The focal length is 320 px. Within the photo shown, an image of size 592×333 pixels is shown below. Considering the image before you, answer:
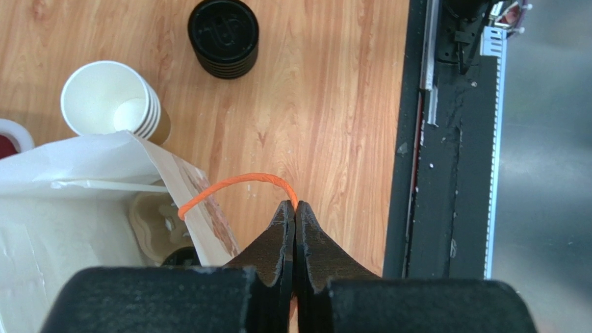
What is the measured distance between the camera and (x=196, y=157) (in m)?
0.464

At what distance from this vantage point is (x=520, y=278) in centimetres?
47.6

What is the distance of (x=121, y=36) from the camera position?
47.3 cm

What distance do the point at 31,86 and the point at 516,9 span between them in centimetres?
75.7

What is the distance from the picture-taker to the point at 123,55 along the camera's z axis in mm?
470

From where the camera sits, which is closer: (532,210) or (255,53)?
(255,53)

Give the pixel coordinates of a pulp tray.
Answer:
(152, 228)

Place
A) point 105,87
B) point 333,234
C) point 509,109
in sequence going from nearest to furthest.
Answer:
point 105,87 < point 333,234 < point 509,109

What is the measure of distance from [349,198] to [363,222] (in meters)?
0.041

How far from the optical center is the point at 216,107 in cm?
47.3

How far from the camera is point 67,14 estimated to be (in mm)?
470

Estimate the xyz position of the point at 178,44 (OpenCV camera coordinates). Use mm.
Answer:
(-177, -182, 478)

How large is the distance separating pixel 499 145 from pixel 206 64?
455mm

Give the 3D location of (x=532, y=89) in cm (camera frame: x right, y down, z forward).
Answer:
(38.3, -12.4, 51.1)

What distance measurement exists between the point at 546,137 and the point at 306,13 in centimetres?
43.0

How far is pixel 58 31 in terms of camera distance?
1.529 ft

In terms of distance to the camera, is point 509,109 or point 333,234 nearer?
point 333,234

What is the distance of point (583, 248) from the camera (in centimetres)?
48.8
